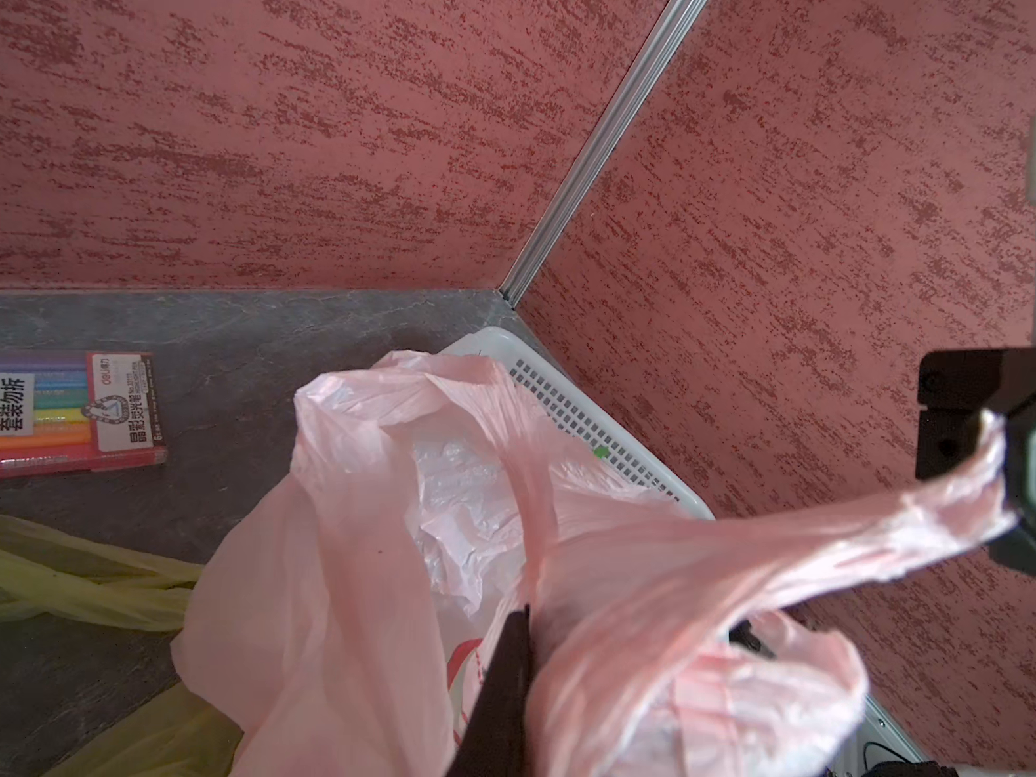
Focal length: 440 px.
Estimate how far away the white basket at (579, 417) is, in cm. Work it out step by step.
Physical size ≈ 30.8 cm
Edges: (467, 335), (690, 489)
Apparent size = √((690 − 467)² + (489 − 335)²) = 271 px
Depth = focal length × physical size / apparent size = 440 × 30.8 / 271 = 50.0 cm
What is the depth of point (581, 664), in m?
0.07
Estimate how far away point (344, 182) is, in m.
0.49
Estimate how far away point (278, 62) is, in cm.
37.0
